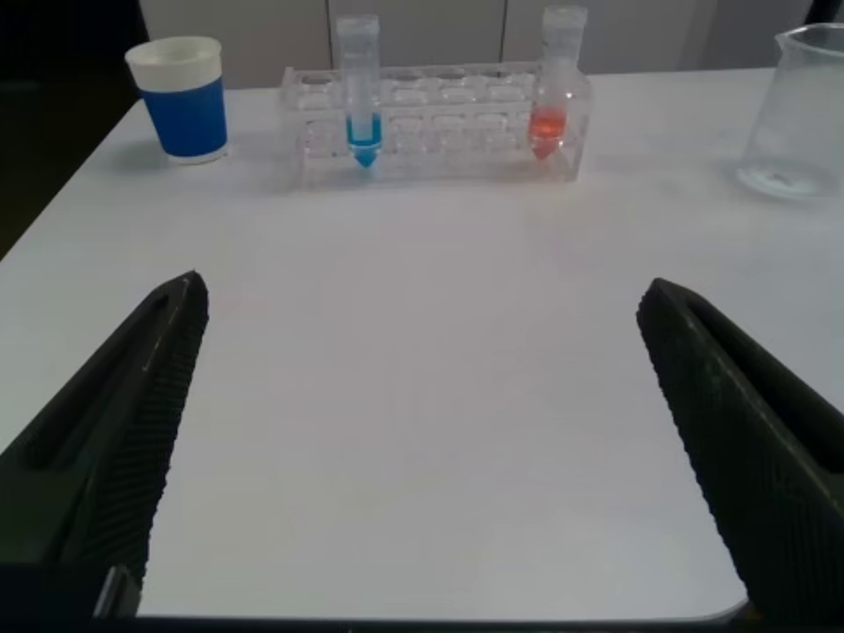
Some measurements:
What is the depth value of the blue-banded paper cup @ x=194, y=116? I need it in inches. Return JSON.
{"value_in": 18.7}

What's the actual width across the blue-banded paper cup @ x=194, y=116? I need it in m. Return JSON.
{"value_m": 0.063}

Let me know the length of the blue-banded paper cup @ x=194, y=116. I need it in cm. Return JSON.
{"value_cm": 10.5}

